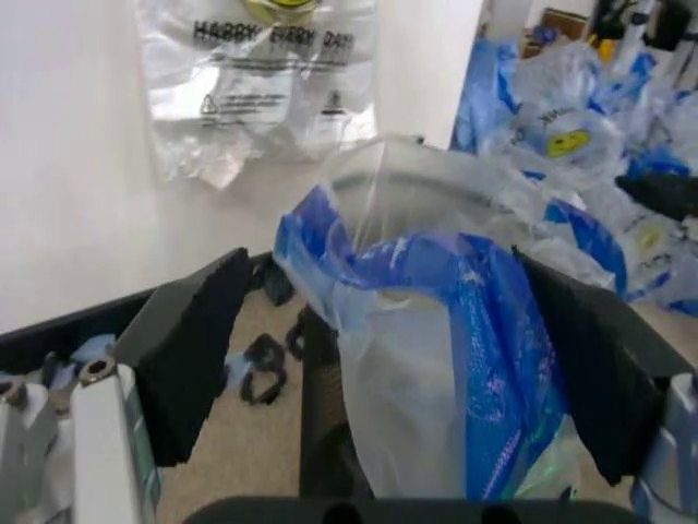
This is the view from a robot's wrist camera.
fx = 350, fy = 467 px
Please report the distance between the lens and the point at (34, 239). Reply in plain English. 393 mm from the camera.
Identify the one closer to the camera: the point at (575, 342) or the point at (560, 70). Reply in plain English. Should be the point at (575, 342).
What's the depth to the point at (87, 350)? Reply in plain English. About 457 mm.
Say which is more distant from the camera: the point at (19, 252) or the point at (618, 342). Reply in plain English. The point at (19, 252), I'd say.
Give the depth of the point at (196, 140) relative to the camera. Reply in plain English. Somewhere near 411 mm.
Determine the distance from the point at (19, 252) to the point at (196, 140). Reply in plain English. approx 215 mm
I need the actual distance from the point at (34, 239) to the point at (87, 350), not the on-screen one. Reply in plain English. 124 mm or so.
